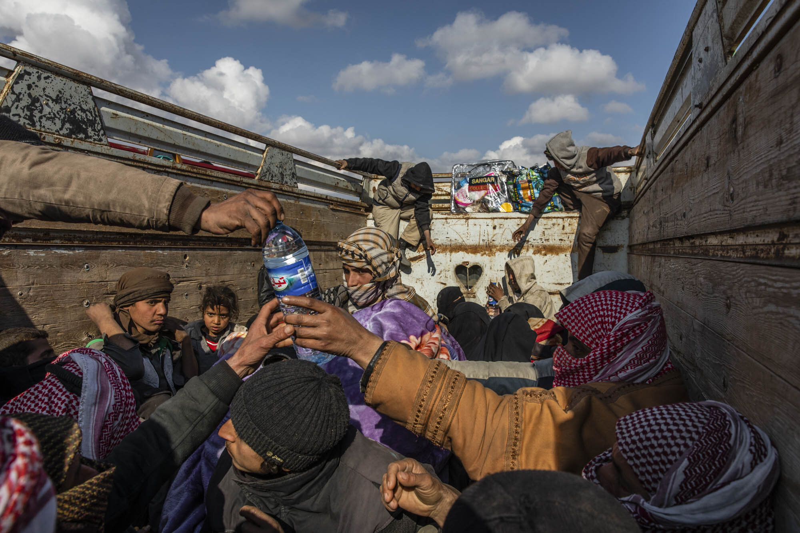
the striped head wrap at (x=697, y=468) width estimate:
274 mm.
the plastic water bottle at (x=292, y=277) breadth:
108 mm.
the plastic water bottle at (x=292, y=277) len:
346 mm.
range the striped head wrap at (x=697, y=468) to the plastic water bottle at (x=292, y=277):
856 mm.
